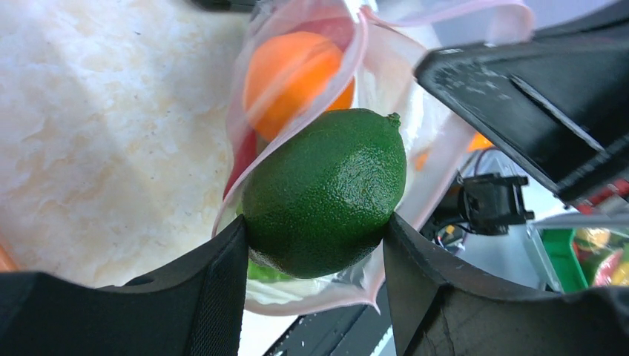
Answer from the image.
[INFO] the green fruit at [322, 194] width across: 2.6 inches
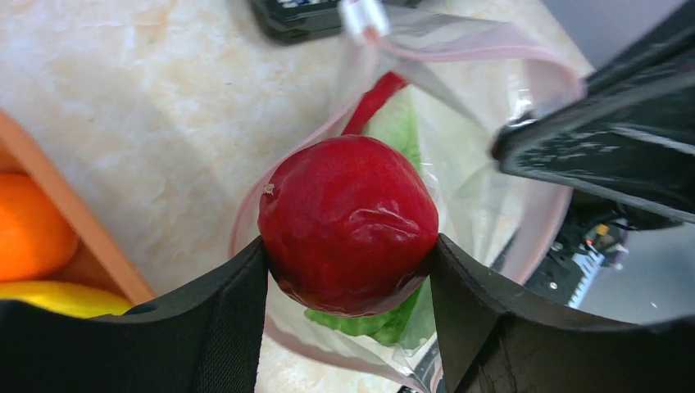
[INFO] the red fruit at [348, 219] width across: 2.4 inches
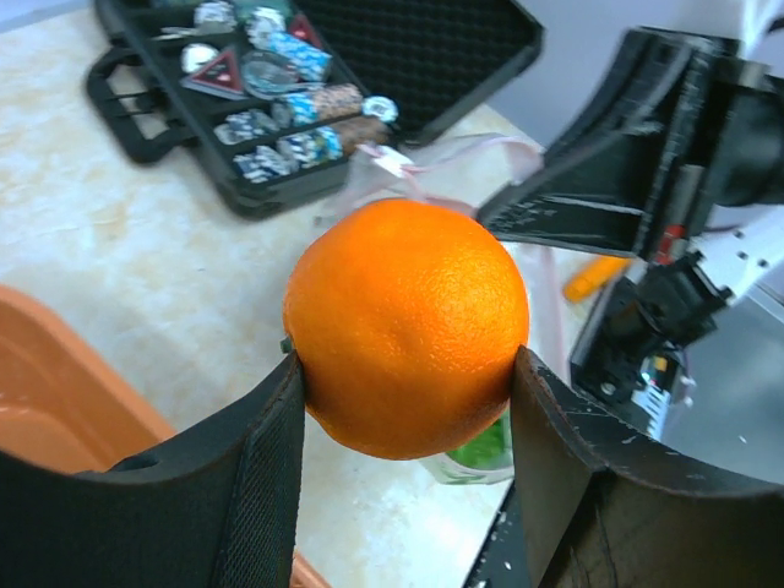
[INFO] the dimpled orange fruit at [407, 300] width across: 2.4 inches
